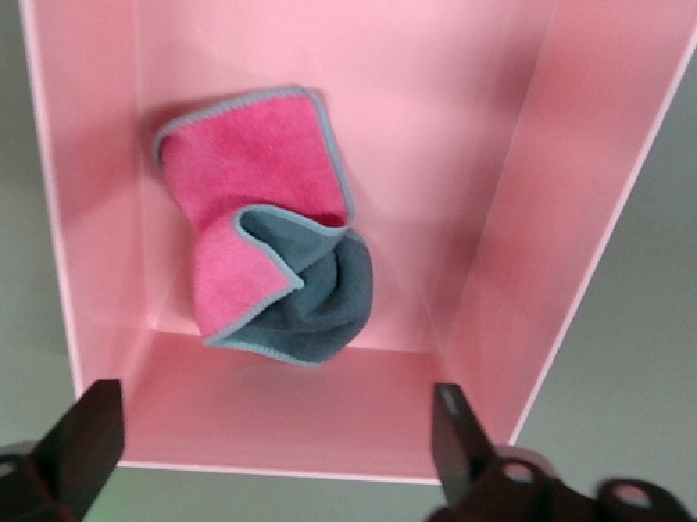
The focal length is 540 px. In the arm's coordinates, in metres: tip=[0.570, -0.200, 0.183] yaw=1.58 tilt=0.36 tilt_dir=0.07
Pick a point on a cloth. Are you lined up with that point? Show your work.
Cloth: at (268, 263)
Where the gripper would land: (289, 176)
Offset right in the picture ≈ -0.014 m
Offset up in the picture ≈ -0.049 m
Picture right, in the arm's axes = (cos(yaw), sin(yaw)) = (cos(1.58), sin(1.58)) = (-0.009, 1.000)
Picture up, in the arm's axes = (-sin(yaw), cos(yaw)) = (-1.000, -0.009)
Move = offset right × picture right + offset up × picture up = -0.014 × (-0.009, 1.000) + (-0.049) × (-1.000, -0.009) = (0.049, -0.014) m
Target = tip + move = (0.570, -0.200) + (0.049, -0.014) = (0.619, -0.214) m
Distance to move = √(0.049² + (-0.014)²) = 0.051 m
Lined up (within 0.02 m)? 0.051 ≥ 0.02, so no
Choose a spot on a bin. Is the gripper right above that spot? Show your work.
Bin: at (79, 143)
Where the gripper would land: (289, 176)
Offset right in the picture ≈ -0.092 m
Offset up in the picture ≈ 0.043 m
Picture right, in the arm's axes = (cos(yaw), sin(yaw)) = (cos(1.58), sin(1.58)) = (-0.009, 1.000)
Picture up, in the arm's axes = (-sin(yaw), cos(yaw)) = (-1.000, -0.009)
Move = offset right × picture right + offset up × picture up = -0.092 × (-0.009, 1.000) + 0.043 × (-1.000, -0.009) = (-0.042, -0.092) m
Target = tip + move = (0.570, -0.200) + (-0.042, -0.092) = (0.528, -0.292) m
Distance to move = √((-0.042)² + (-0.092)²) = 0.101 m
Lined up (within 0.02 m)? 0.101 ≥ 0.02, so no
